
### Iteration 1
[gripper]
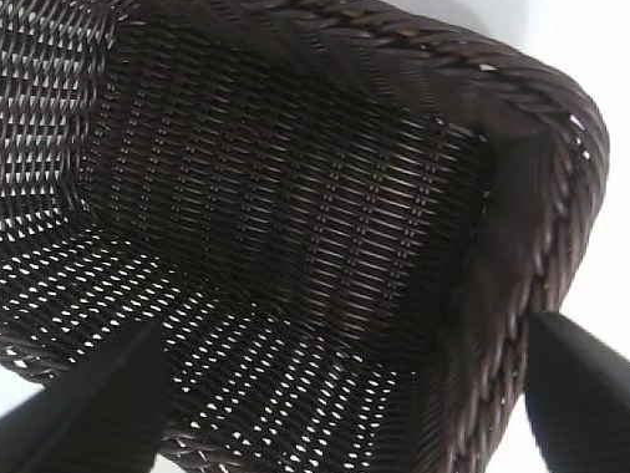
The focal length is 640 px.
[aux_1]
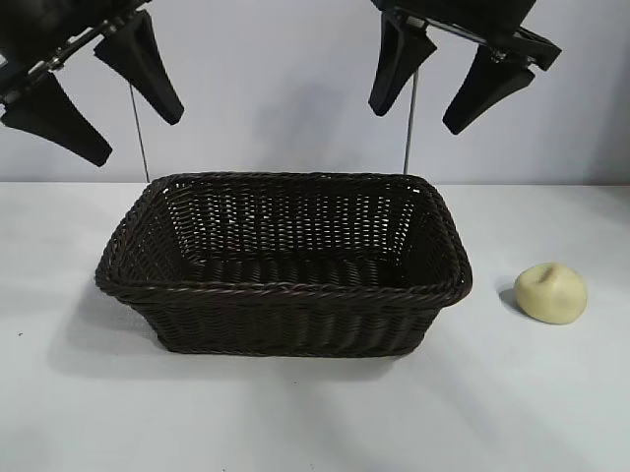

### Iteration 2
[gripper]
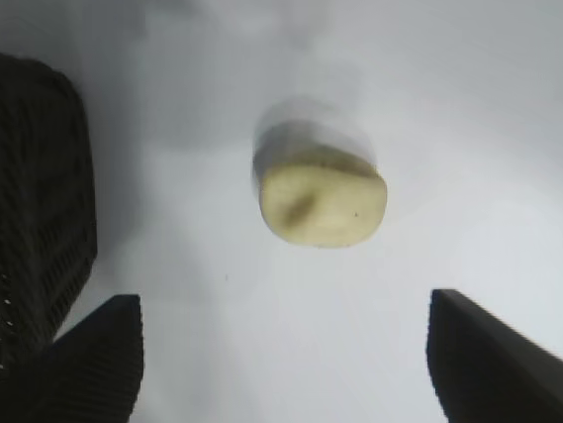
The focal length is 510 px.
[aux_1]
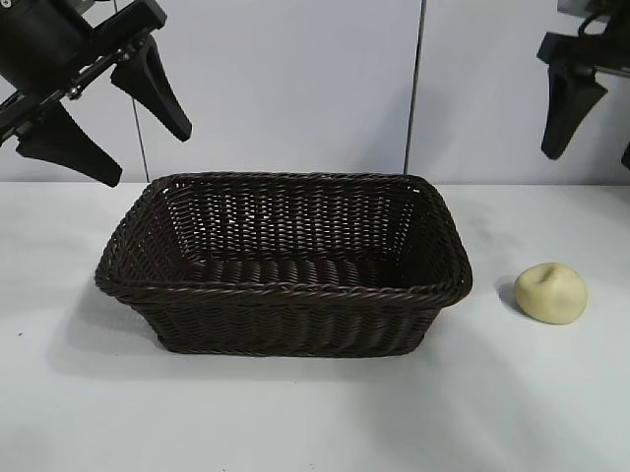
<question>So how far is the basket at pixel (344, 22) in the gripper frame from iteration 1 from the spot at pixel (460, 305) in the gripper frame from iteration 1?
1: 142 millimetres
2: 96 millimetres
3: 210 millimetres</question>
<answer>1</answer>
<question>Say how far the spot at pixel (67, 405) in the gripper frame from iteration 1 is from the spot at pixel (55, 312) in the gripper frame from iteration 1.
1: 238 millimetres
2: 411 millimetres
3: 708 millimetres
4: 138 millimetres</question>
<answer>1</answer>
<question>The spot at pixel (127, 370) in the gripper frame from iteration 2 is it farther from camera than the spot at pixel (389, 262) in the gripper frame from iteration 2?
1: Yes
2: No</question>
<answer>2</answer>
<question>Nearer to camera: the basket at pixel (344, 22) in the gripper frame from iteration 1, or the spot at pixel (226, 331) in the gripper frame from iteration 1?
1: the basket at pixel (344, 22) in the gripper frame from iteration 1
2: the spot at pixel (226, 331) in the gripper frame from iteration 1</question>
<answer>1</answer>
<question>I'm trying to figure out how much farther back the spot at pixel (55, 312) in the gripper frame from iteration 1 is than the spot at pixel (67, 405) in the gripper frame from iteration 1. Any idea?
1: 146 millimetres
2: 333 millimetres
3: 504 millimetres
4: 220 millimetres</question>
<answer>4</answer>
